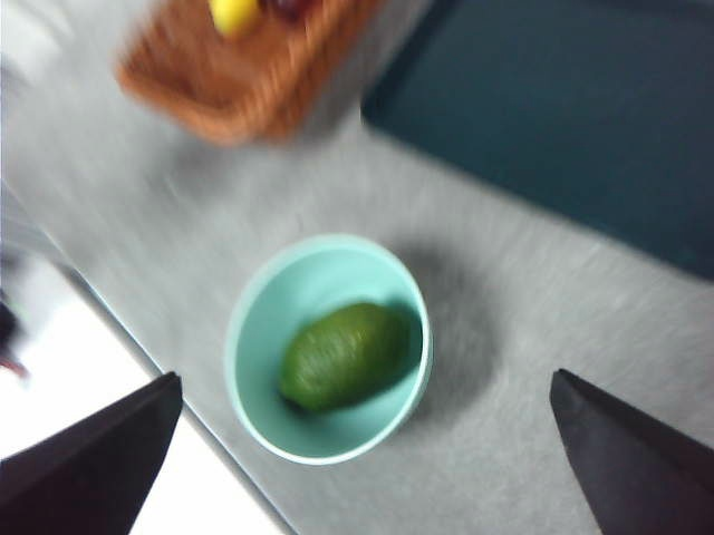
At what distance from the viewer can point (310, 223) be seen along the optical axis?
36.7 cm

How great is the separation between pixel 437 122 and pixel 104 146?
0.348 meters

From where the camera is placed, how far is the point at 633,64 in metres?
0.303

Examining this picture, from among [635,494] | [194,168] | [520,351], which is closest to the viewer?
[635,494]

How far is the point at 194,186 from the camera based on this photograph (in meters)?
0.431

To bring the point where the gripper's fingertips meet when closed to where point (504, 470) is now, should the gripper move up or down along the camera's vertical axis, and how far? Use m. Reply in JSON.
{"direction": "down", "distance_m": 0.077}

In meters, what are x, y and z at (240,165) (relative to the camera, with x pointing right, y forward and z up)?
(-0.104, 0.417, 0.084)

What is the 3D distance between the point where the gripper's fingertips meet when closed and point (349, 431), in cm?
17.4

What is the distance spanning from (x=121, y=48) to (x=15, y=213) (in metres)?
0.212

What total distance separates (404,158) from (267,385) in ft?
0.583

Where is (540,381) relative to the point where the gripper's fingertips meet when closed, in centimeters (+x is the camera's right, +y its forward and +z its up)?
(9.2, 14.7, -3.2)

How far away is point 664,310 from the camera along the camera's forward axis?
0.844ft

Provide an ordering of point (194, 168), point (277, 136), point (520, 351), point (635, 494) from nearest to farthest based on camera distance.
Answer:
point (635, 494) < point (520, 351) < point (277, 136) < point (194, 168)

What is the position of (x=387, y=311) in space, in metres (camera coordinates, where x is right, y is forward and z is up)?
(0.012, 0.281, -0.025)

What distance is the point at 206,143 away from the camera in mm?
443

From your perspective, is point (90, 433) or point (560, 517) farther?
point (560, 517)

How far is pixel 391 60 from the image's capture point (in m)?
0.382

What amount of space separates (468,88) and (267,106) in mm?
138

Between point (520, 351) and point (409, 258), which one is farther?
point (409, 258)

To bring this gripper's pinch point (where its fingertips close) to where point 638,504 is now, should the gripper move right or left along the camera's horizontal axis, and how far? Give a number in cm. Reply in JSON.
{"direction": "right", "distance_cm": 4.7}

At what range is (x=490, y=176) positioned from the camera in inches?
12.46

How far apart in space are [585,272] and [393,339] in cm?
11.2

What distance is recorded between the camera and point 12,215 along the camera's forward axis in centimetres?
53.3

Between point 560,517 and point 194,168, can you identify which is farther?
point 194,168

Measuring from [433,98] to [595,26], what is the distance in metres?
0.110

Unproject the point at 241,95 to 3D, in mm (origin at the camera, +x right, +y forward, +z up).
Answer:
(-107, 434, 147)

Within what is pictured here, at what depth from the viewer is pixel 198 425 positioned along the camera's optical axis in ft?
1.156
